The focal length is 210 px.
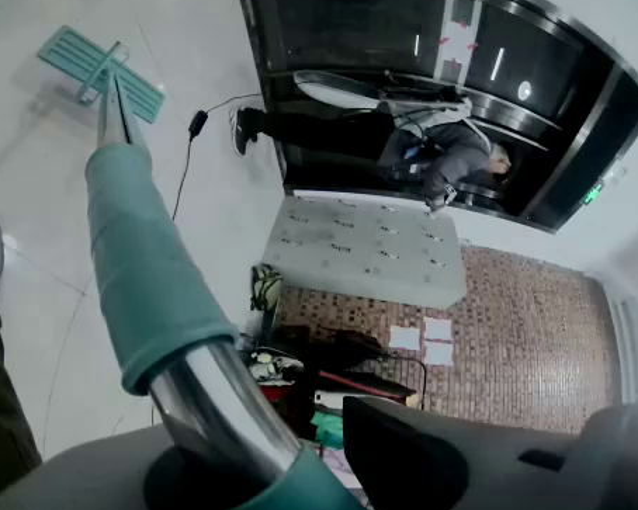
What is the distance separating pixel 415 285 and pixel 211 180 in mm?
1609

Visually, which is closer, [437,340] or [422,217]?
[437,340]

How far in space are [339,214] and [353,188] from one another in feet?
0.97

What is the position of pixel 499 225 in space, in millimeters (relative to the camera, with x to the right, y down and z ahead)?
(1883, -375, 1893)

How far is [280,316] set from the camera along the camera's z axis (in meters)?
1.93

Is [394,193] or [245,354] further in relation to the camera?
[394,193]

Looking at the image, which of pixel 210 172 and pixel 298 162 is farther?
pixel 298 162

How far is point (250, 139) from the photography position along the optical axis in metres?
1.30

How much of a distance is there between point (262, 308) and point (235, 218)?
2.780 ft

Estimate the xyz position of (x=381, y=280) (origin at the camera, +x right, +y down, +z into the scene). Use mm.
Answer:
(509, 197, 1687)

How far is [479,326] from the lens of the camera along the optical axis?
178.6 cm

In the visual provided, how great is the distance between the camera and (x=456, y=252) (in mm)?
1833

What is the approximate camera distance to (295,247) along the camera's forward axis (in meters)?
1.86

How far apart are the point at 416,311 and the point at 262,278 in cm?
146.9

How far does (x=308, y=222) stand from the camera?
6.609 feet

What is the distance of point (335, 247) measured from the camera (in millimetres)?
1853

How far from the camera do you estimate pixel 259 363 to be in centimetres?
132.6

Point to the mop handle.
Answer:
[139, 259]
